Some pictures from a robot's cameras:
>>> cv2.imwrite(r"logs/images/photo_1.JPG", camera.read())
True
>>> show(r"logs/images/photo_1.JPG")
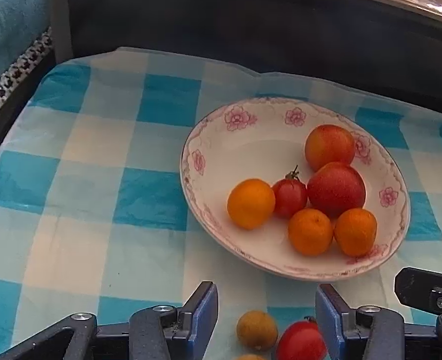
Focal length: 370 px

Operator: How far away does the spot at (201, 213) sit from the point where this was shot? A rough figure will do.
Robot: About 25 cm.
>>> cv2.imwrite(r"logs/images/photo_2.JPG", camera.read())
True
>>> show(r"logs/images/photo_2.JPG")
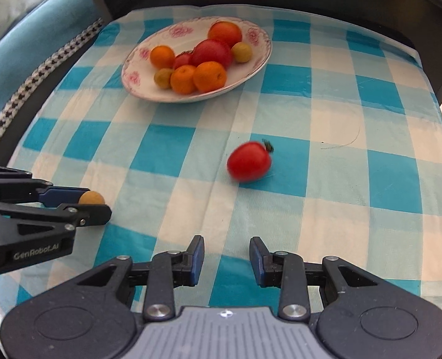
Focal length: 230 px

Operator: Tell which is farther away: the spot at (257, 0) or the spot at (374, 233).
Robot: The spot at (257, 0) sits farther back.
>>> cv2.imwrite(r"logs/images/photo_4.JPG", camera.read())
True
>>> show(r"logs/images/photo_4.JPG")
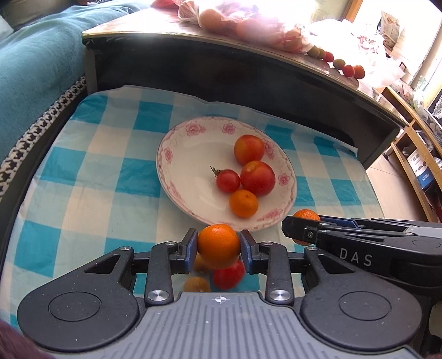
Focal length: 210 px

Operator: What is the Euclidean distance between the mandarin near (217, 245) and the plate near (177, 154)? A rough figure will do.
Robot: It comes to 17 cm.
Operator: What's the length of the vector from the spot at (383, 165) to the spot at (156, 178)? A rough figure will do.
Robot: I get 137 cm.
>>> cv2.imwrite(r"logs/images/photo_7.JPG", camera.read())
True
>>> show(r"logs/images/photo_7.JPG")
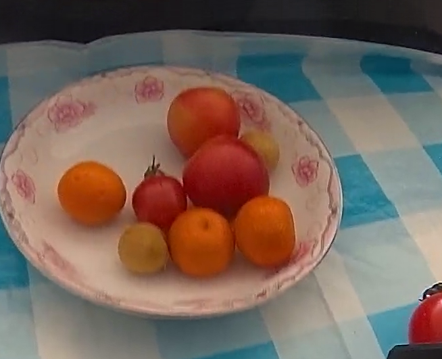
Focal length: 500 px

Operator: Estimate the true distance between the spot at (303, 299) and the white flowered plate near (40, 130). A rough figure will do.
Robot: Around 18 cm, point to point.
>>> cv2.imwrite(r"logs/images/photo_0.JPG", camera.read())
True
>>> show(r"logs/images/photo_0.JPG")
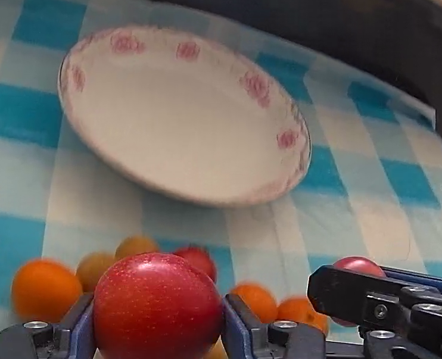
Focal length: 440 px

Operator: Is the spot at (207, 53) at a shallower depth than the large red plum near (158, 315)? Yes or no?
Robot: No
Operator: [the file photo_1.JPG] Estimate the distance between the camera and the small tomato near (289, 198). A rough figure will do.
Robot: That's 27 cm.
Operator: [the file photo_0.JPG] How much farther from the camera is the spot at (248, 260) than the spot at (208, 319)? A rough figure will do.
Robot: Roughly 14 cm.
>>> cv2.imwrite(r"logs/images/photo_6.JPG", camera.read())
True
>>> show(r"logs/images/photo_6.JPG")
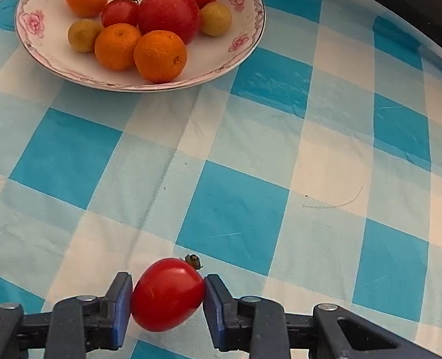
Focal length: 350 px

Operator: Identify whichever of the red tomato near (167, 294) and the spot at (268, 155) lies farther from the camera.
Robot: Probably the spot at (268, 155).
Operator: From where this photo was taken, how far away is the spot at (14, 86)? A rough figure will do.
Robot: About 22 cm from the camera.
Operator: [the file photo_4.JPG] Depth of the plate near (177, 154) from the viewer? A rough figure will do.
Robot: Close to 27 cm.
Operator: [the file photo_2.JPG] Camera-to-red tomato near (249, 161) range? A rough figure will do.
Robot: Roughly 17 cm from the viewpoint.
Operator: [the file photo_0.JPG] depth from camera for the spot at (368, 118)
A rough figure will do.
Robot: The depth is 45 cm.
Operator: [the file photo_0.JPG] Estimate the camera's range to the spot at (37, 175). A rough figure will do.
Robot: I'd say 25 cm.
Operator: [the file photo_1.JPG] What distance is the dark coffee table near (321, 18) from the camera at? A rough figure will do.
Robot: About 31 cm from the camera.
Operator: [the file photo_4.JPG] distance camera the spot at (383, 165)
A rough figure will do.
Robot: Looks like 101 cm.
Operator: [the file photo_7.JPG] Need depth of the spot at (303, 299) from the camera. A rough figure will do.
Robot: Its depth is about 26 cm.
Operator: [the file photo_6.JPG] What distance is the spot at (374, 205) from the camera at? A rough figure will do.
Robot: It's about 23 cm away.
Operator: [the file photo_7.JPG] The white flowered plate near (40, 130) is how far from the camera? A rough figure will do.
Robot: It's roughly 28 cm from the lens.
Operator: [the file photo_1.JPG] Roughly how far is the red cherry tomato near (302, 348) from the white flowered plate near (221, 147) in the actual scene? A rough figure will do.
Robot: Estimated: 18 cm.
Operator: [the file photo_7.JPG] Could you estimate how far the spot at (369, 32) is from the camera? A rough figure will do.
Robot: 40 cm or so.
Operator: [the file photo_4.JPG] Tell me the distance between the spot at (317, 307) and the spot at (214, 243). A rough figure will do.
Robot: 9 cm or so.
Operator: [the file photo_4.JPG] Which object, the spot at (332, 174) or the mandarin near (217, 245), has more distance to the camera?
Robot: Probably the spot at (332, 174).
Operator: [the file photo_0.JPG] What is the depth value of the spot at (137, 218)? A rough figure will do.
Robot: Somewhere near 26 cm.
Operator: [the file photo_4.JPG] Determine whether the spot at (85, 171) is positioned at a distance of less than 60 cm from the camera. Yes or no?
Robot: Yes
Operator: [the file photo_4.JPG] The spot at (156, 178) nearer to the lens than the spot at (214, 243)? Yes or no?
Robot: No
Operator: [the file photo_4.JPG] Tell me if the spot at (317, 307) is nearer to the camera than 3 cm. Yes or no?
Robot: No
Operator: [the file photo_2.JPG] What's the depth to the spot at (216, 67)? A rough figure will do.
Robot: About 21 cm from the camera.
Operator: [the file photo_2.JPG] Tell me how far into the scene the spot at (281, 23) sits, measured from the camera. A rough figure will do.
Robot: 29 cm from the camera.
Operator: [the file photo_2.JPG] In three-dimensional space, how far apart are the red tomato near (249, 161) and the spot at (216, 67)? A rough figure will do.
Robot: It's about 11 cm.
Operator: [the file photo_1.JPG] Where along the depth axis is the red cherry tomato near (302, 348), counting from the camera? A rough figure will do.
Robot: Its depth is about 20 cm.
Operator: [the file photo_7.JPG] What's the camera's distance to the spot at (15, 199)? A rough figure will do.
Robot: Roughly 24 cm from the viewpoint.
